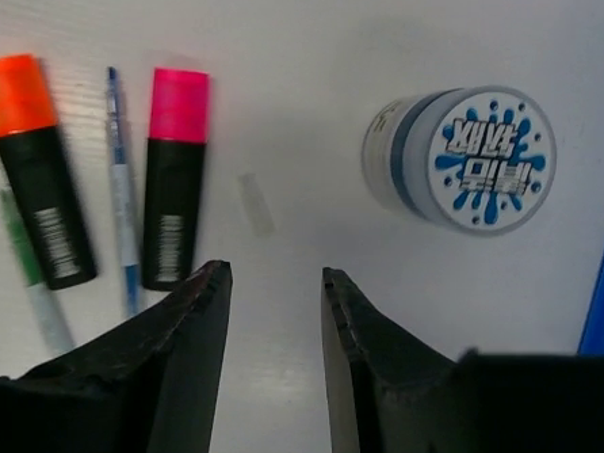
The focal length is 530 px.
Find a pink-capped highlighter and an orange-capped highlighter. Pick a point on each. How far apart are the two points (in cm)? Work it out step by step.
Pink-capped highlighter: pixel (180, 91), depth ~ 24.1 cm
Orange-capped highlighter: pixel (12, 87), depth ~ 22.4 cm
Gap in the image plane ~ 6.8 cm
Depth gap = 24.1 - 22.4 = 1.7 cm
Distance = sqrt(gap in the image plane**2 + depth gap**2) = sqrt(6.8**2 + 1.7**2) = 7.0 cm
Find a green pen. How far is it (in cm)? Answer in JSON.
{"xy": [45, 307], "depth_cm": 25.3}
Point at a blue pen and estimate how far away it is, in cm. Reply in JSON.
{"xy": [121, 175], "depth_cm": 24.7}
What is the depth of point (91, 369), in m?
0.075
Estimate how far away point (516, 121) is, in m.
0.221
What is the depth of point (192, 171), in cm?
24.9
